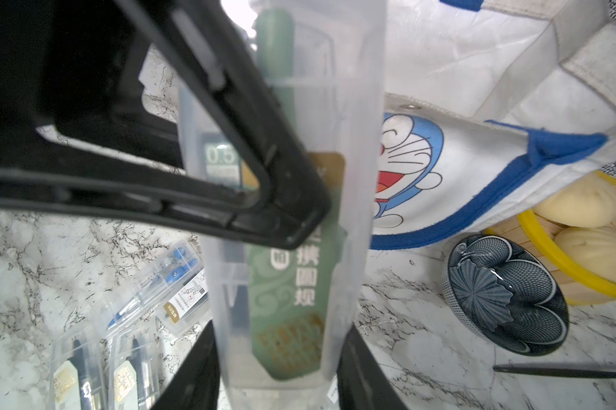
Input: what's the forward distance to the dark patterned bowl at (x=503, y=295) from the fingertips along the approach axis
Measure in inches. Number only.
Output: 5.6
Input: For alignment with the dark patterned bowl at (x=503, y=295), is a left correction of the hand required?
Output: no
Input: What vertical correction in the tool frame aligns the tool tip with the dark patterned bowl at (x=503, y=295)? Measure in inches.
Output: 5.1 down
